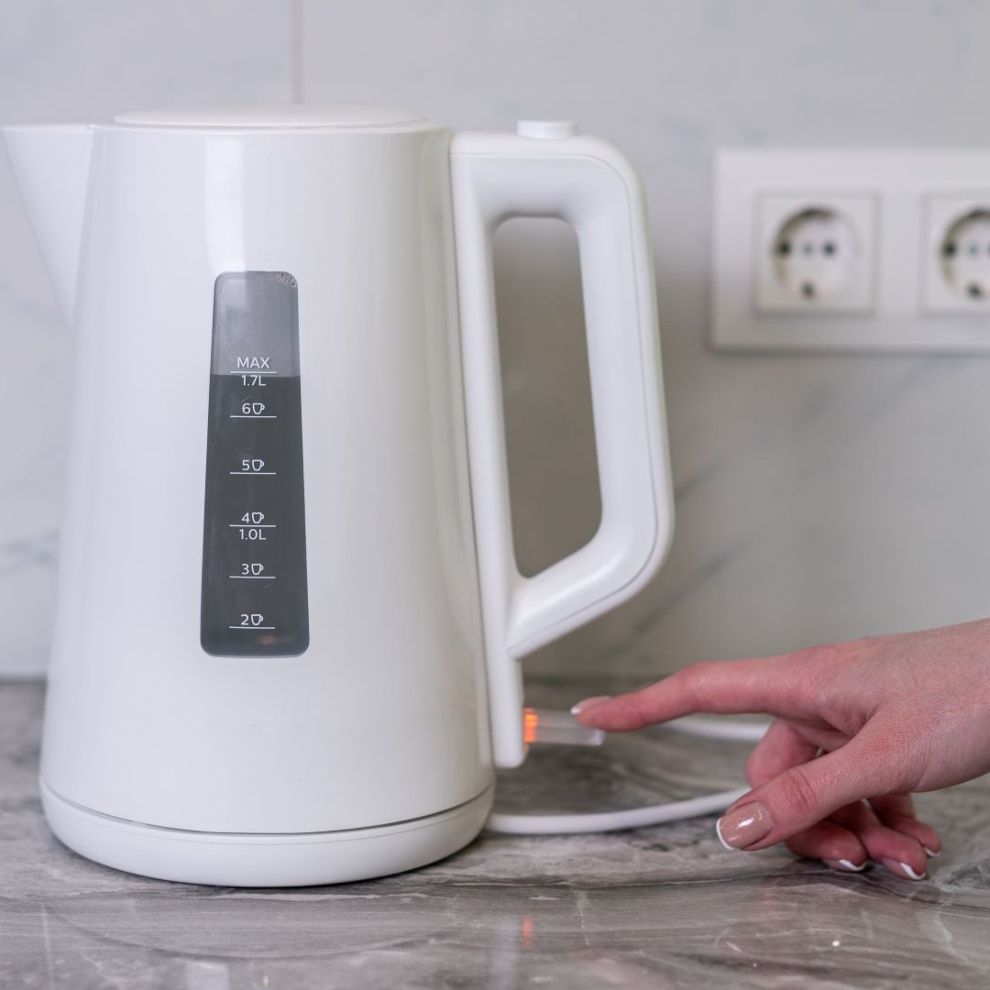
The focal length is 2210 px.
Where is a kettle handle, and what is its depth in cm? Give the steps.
Pixel: (615, 393)
Opposite edges: (520, 758), (556, 129)
Apparent span = √((556 − 520)² + (758 − 129)²) = 630 px
Actual span ≈ 20.9 cm
Distance from the camera = focal length × actual span / apparent span = 2210 × 20.9 / 630 = 73.3 cm
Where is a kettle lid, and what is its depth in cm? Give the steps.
Pixel: (271, 118)
Opposite edges: (114, 118), (423, 118)
Apparent span = 423 − 114 = 309 px
Actual span ≈ 9.9 cm
Distance from the camera = focal length × actual span / apparent span = 2210 × 9.9 / 309 = 70.8 cm
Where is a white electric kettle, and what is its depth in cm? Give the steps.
Pixel: (313, 481)
Opposite edges: (259, 883), (365, 112)
Apparent span = √((365 − 259)² + (883 − 112)²) = 778 px
Actual span ≈ 24.9 cm
Distance from the camera = focal length × actual span / apparent span = 2210 × 24.9 / 778 = 70.7 cm
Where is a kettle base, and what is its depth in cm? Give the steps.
Pixel: (265, 848)
Opposite edges: (53, 830), (466, 844)
Apparent span = √((466 − 53)² + (844 − 830)²) = 413 px
Actual span ≈ 13.4 cm
Distance from the camera = focal length × actual span / apparent span = 2210 × 13.4 / 413 = 71.7 cm
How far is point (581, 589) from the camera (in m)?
0.741
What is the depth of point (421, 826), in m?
0.726
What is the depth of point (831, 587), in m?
0.941
